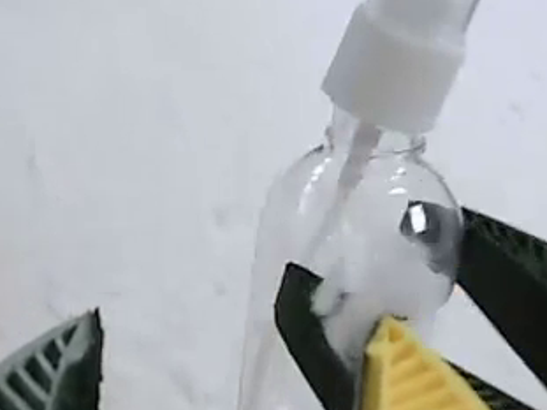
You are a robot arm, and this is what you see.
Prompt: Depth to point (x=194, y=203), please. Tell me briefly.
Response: Point (x=194, y=203) lies at roughly 31.8 cm from the camera.

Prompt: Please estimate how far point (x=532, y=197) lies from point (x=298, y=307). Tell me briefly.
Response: A straight line from point (x=532, y=197) to point (x=298, y=307) would be 26.2 cm long.

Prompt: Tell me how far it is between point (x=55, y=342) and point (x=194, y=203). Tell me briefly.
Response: From point (x=55, y=342) to point (x=194, y=203) it is 20.6 cm.

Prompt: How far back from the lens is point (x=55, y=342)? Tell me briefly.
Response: The camera is separated from point (x=55, y=342) by 11.3 cm.

